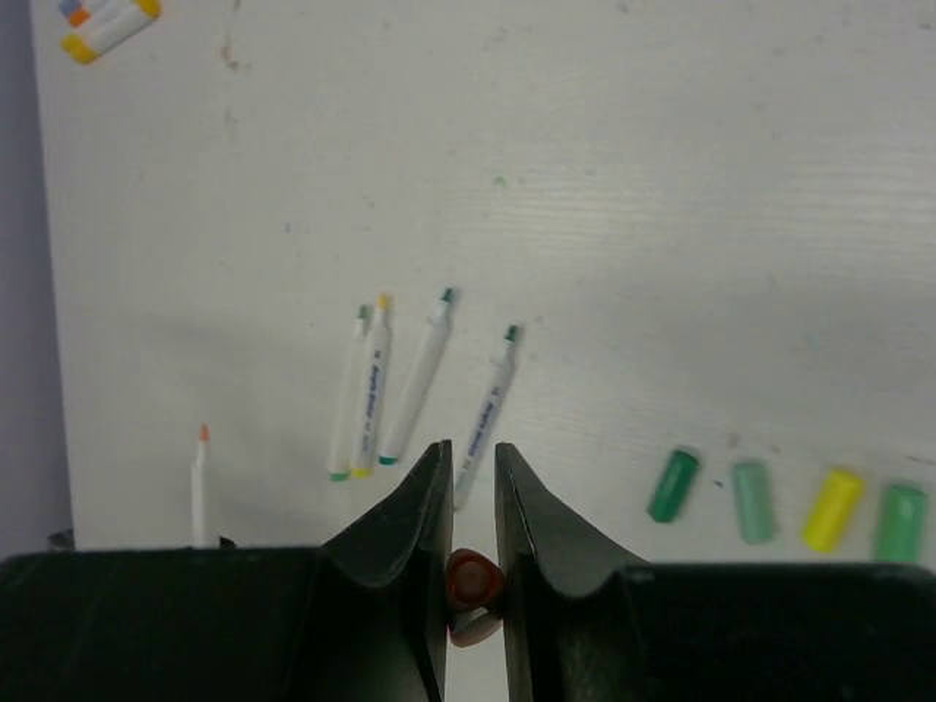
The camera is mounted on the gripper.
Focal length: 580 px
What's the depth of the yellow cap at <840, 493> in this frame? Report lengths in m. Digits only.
0.210
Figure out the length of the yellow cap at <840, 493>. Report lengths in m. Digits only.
0.031
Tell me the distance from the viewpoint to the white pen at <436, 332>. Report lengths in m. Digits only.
0.304
